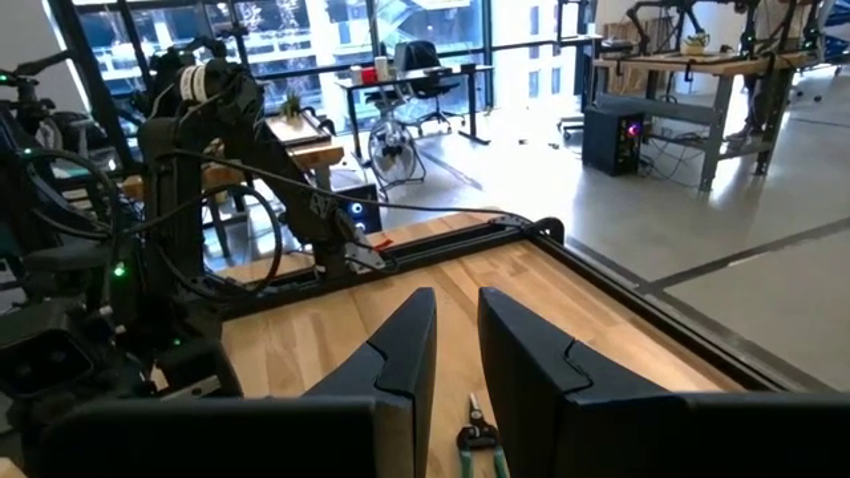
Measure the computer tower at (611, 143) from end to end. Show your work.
True size ~ 48.8 cm
Edge pixels: (608, 172), (615, 109)
Apparent size = sqrt((615 - 608)**2 + (172 - 109)**2) = 63 px
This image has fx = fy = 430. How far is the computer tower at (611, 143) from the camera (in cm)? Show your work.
Depth = focal length * true size / apparent size = 430 * 48.8 / 63 = 333.1 cm
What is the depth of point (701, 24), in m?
3.360
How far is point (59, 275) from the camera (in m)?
0.312
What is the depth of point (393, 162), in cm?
353.4
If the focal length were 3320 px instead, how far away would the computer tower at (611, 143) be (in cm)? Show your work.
Depth = focal length * true size / apparent size = 3320 * 48.8 / 63 = 2571.7 cm
